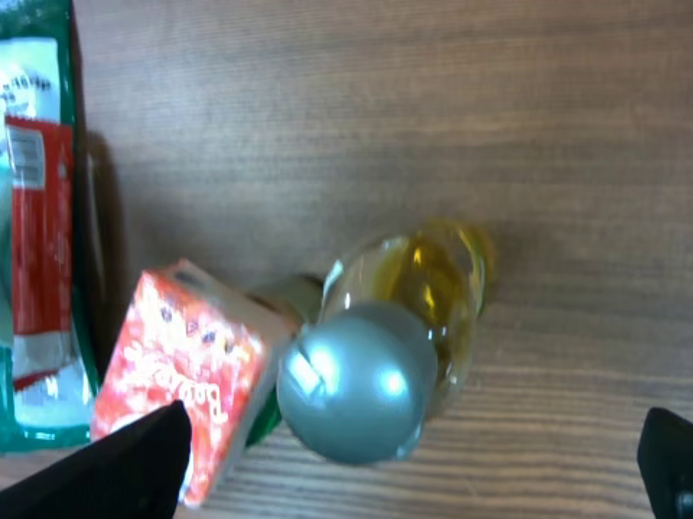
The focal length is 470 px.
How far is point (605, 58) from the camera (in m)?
0.225
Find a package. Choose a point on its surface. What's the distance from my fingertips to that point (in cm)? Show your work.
Where the fingertips would meet: pixel (413, 430), depth ≈ 9.5 cm
Package: pixel (202, 339), depth ≈ 15.4 cm
Ahead = object depth - fingertip depth = 15.4 - 9.5 = 5.9 cm
Right of the fingertips ≈ -7.0 cm
Down from the fingertips ≈ -0.8 cm
Distance = √(ahead² + right² + down²) = √(5.9² + (-7.0)² + (-0.8)²) = 9.2 cm
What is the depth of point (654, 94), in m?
0.222
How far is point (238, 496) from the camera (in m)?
0.292
